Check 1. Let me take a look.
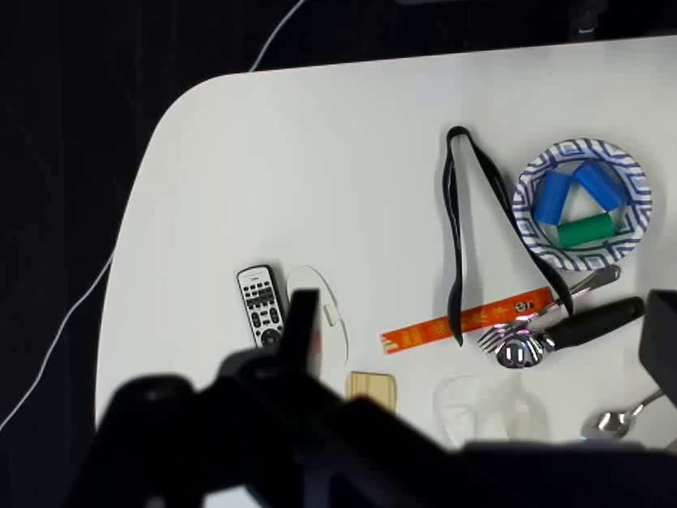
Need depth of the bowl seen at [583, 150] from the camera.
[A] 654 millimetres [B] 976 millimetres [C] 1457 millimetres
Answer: A
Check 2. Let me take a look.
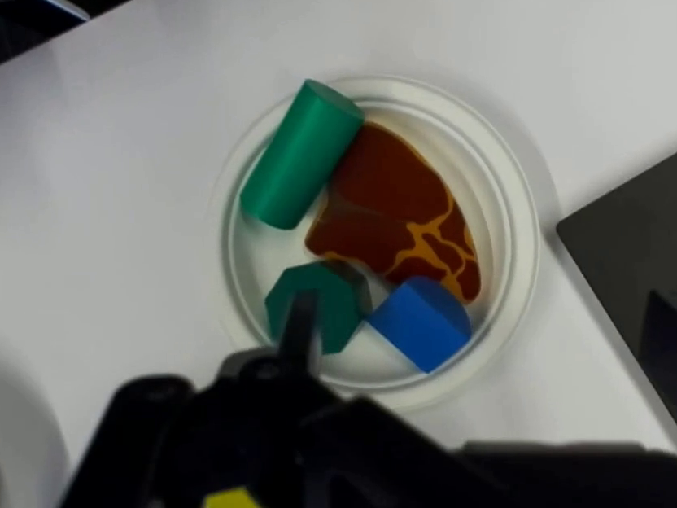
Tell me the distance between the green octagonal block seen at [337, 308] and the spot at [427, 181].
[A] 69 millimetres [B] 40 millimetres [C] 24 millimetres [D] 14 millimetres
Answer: A
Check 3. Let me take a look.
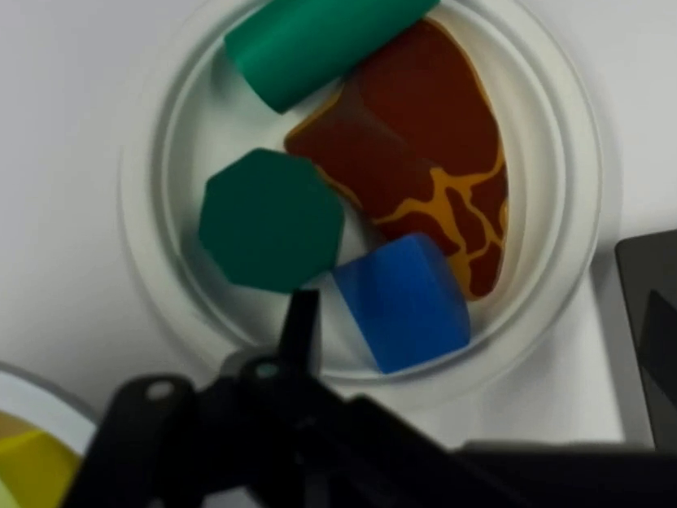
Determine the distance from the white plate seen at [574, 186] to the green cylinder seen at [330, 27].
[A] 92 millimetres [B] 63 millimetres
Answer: A
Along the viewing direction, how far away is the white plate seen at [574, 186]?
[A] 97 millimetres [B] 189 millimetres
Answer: B
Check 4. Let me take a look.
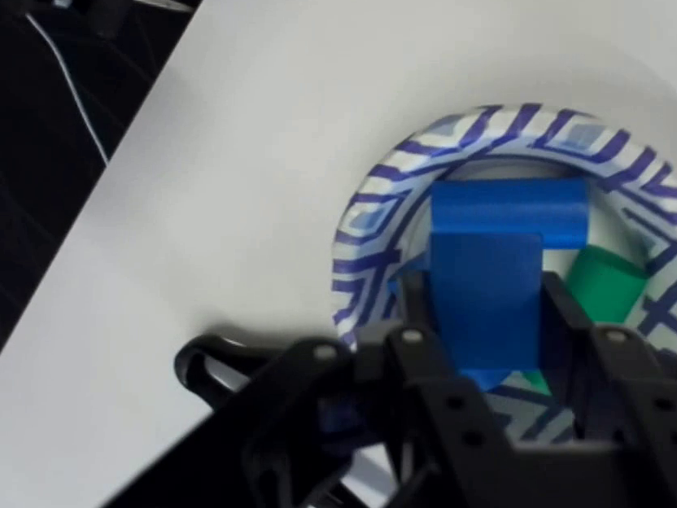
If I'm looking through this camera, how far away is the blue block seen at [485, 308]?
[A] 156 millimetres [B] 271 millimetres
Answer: A
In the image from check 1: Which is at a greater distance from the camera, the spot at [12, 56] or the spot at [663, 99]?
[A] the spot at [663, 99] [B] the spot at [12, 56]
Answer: B
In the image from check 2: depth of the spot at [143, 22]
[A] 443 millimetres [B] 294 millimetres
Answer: B
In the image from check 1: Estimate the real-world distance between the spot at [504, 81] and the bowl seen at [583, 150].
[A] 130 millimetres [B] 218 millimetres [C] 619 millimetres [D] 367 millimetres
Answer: A
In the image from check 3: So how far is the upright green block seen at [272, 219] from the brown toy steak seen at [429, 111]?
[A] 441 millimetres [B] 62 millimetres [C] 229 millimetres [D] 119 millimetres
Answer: B
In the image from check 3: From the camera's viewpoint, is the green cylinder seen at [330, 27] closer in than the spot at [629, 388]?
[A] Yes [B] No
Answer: A
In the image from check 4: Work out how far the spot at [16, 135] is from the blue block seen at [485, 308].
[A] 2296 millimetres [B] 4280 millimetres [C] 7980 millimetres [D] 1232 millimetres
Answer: D
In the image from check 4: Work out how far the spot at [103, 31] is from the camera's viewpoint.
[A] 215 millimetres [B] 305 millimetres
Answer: A
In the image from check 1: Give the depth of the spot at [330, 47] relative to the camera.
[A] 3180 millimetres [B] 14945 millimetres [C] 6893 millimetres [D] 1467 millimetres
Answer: D
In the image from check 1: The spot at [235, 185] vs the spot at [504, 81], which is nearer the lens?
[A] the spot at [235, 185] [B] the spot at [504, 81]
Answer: B
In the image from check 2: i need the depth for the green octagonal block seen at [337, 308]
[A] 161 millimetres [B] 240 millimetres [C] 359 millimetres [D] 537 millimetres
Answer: B
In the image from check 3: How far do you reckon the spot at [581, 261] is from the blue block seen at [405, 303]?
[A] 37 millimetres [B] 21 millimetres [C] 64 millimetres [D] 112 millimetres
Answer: C
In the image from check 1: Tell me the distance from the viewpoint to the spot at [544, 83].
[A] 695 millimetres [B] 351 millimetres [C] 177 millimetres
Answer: A
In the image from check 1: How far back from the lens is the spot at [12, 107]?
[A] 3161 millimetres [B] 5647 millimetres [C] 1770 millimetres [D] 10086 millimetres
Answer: C
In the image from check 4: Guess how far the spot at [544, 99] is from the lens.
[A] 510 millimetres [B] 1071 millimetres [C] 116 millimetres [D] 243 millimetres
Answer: D
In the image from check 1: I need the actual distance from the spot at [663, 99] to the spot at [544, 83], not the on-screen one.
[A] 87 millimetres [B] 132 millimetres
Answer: B
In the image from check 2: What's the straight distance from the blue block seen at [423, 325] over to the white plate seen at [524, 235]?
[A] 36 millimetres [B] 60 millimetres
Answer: B
